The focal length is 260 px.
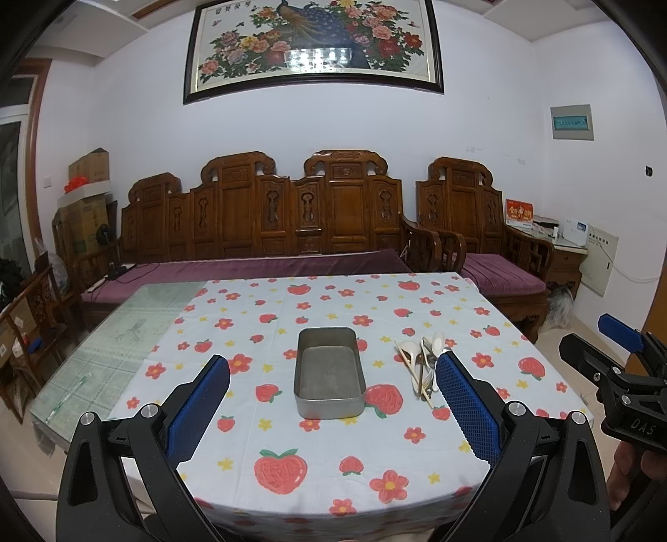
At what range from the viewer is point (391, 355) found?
553mm

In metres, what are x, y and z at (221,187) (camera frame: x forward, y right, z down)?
(1.480, -0.728, -0.628)

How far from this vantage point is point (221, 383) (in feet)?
0.33

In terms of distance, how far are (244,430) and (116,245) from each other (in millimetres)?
1952

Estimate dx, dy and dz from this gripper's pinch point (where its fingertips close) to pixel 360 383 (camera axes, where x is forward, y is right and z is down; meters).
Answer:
(0.333, 0.053, 0.156)

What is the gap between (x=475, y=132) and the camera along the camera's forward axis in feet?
4.54

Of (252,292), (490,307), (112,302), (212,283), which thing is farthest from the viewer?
(112,302)

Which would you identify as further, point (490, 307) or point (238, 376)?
point (490, 307)

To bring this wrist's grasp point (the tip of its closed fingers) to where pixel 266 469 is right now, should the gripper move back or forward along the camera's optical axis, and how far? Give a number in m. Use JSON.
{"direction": "forward", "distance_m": 0.171}

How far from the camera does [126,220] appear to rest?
4.821ft

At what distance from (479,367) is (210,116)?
1.94 metres

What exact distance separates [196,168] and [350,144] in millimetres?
1052

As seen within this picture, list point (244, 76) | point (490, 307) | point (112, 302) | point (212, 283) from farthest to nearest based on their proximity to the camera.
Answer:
point (244, 76), point (112, 302), point (212, 283), point (490, 307)

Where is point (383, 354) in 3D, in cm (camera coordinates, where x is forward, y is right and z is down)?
(55.6, 11.4, 15.9)

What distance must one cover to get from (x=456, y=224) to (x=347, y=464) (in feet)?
5.35

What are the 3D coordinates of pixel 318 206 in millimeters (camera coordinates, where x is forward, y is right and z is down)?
(1527, -91, -475)

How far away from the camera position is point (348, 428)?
379mm

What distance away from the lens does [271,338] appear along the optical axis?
2.029 feet

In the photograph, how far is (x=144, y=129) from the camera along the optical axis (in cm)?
128.3

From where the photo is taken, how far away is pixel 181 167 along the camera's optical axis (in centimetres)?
143.8

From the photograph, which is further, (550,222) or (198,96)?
(550,222)

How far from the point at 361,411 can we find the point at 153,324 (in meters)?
0.67

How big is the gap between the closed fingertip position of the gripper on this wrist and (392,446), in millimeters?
321

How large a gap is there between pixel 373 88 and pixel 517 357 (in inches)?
65.63

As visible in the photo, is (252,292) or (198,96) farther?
(198,96)

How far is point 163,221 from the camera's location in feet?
4.91

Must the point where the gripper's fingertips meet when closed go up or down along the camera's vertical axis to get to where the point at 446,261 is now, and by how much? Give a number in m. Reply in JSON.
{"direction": "up", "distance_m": 0.147}
